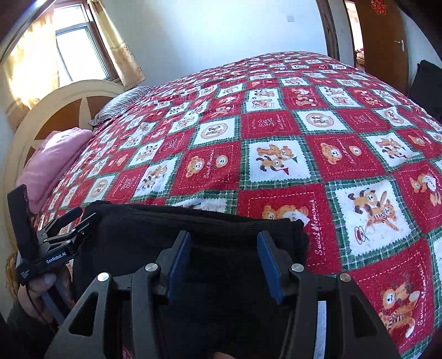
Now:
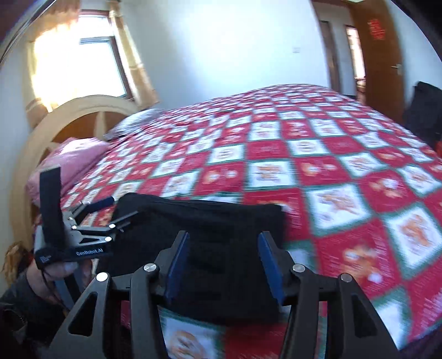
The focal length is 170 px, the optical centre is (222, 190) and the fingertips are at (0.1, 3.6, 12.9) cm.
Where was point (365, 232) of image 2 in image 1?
[408, 262]
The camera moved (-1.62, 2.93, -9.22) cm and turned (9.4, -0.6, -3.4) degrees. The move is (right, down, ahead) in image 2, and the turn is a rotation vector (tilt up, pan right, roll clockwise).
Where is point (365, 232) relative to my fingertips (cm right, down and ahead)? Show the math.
Match in image 1: (408, 262)
Lens distortion: too large to triangulate
Depth by eye ≈ 14.3 cm
Right of the camera ≈ 16.9 cm
Down from the camera ≈ 5.0 cm
From the fingertips = (right, down, depth) - fingertips = (16.9, 5.0, 14.3) - (0.1, 3.6, 12.9) = (16.8, 1.4, 1.4) cm
Would closing now pinch that exact spot? no
